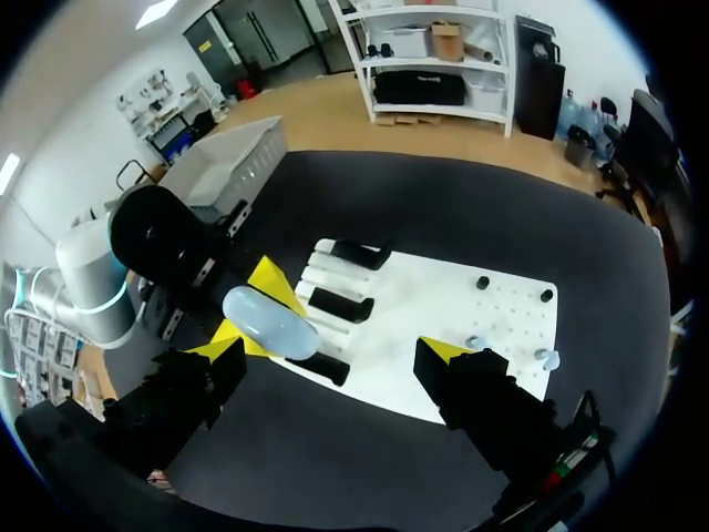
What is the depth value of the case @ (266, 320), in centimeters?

About 10.7 cm.

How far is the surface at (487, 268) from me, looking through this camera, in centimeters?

About 21.7 cm.

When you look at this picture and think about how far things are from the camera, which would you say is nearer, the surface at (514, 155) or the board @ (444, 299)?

The board @ (444, 299).

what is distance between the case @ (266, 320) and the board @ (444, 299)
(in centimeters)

About 17.6 cm.

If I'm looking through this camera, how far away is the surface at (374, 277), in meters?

About 0.249 m.

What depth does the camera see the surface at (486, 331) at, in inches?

About 7.3 in.

